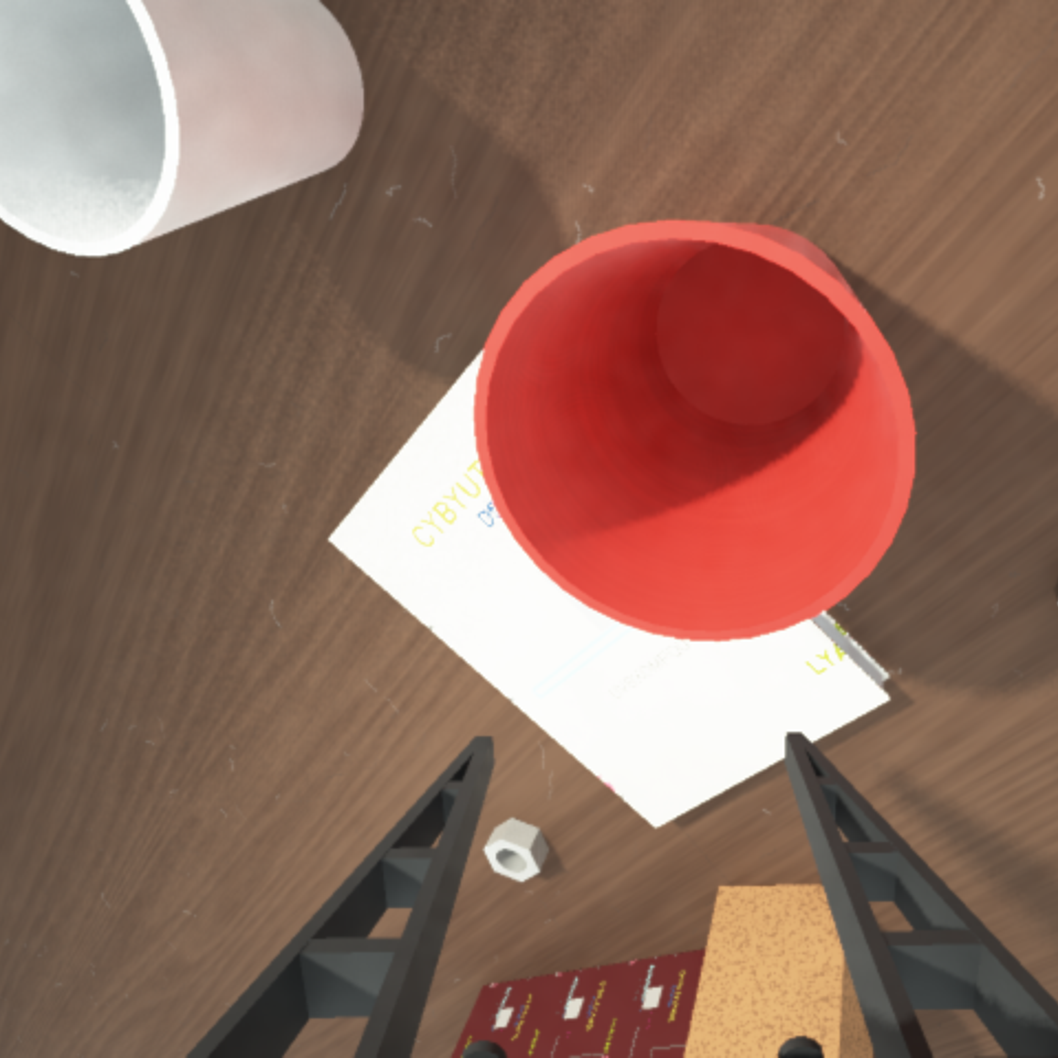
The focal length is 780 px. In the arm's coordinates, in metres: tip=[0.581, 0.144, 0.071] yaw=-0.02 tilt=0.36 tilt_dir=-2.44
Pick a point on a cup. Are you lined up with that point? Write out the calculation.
Cup: at (695, 428)
Spot straight below the gripper: (729, 506)
Gap right in the image ≈ -0.010 m
Gap up in the image ≈ 0.034 m
Image right, in the arm's axes = (cos(yaw), sin(yaw)) = (cos(-0.02), sin(-0.02)) = (1.000, -0.020)
Image up, in the arm's axes = (-sin(yaw), cos(yaw)) = (0.020, 1.000)
Move = gap right × image right + gap up × image up = -0.010 × (1.000, -0.020) + 0.034 × (0.020, 1.000) = (-0.009, 0.034) m
Goal = tip + move = (0.581, 0.144) + (-0.009, 0.034) = (0.572, 0.178) m
Length of the move = √((-0.009)² + 0.034²) = 0.035 m
Lined up (within 0.02 m)? 0.035 ≥ 0.02, so no
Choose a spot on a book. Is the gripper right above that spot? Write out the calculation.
Book: at (585, 662)
Spot straight below the gripper: (729, 506)
Gap right in the image ≈ -0.053 m
Gap up in the image ≈ -0.069 m
Image right, in the arm's axes = (cos(yaw), sin(yaw)) = (cos(-0.02), sin(-0.02)) = (1.000, -0.020)
Image up, in the arm's axes = (-sin(yaw), cos(yaw)) = (0.020, 1.000)
Move = gap right × image right + gap up × image up = -0.053 × (1.000, -0.020) + (-0.069) × (0.020, 1.000) = (-0.054, -0.068) m
Goal = tip + move = (0.581, 0.144) + (-0.054, -0.068) = (0.527, 0.076) m
Length of the move = √((-0.054)² + (-0.068)²) = 0.087 m
Lined up (within 0.02 m)? 0.087 ≥ 0.02, so no
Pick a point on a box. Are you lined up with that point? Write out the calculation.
Box: at (774, 977)
Spot straight below the gripper: (729, 506)
Gap right in the image ≈ 0.035 m
Gap up in the image ≈ -0.190 m
Image right, in the arm's axes = (cos(yaw), sin(yaw)) = (cos(-0.02), sin(-0.02)) = (1.000, -0.020)
Image up, in the arm's axes = (-sin(yaw), cos(yaw)) = (0.020, 1.000)
Move = gap right × image right + gap up × image up = 0.035 × (1.000, -0.020) + (-0.190) × (0.020, 1.000) = (0.031, -0.191) m
Goal = tip + move = (0.581, 0.144) + (0.031, -0.191) = (0.612, -0.047) m
Length of the move = √(0.031² + (-0.191)²) = 0.193 m
Lined up (within 0.02 m)? 0.193 ≥ 0.02, so no
